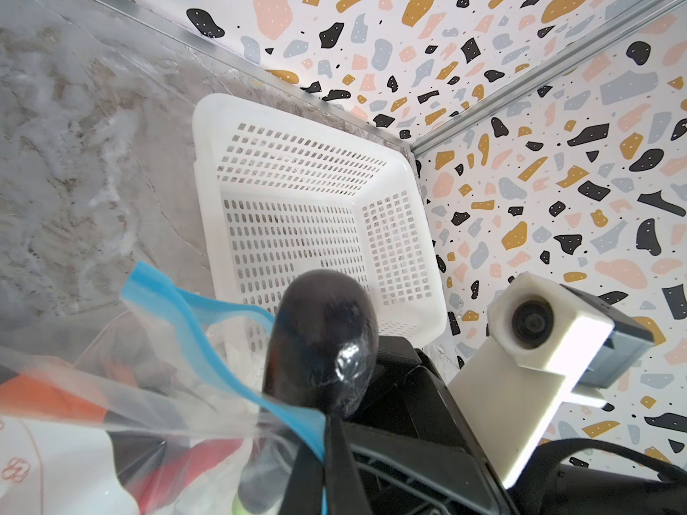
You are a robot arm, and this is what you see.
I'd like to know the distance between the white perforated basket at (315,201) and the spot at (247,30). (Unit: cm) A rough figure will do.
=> 23
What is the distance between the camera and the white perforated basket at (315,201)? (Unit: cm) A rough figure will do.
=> 45
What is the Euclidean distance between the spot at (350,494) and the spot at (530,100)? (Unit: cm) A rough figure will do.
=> 80
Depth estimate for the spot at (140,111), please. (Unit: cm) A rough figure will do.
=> 29
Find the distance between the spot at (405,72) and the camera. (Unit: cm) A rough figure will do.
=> 56
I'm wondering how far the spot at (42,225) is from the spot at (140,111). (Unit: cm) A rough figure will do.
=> 14
